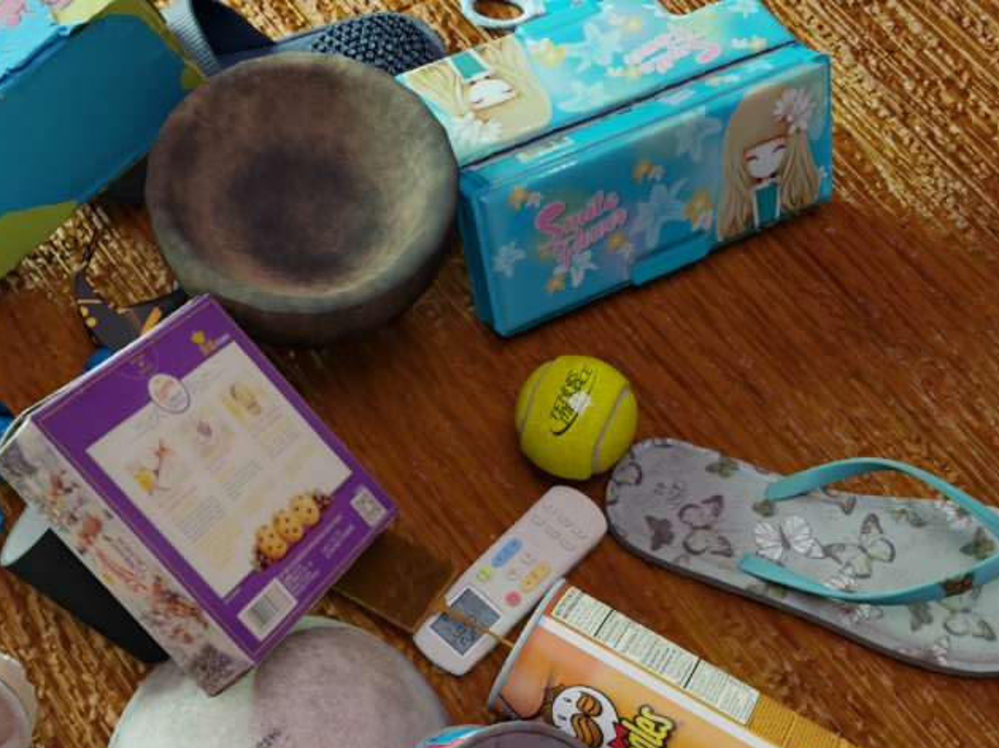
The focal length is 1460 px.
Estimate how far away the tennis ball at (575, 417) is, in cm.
78.0
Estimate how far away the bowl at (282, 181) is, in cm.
77.3
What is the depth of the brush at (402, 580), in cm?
75.3
